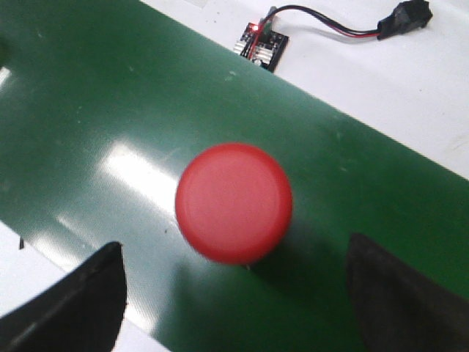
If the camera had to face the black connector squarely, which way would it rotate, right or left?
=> right
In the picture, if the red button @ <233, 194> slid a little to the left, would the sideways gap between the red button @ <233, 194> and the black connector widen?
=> yes
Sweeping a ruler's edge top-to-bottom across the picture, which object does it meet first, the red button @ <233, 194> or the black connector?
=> the black connector
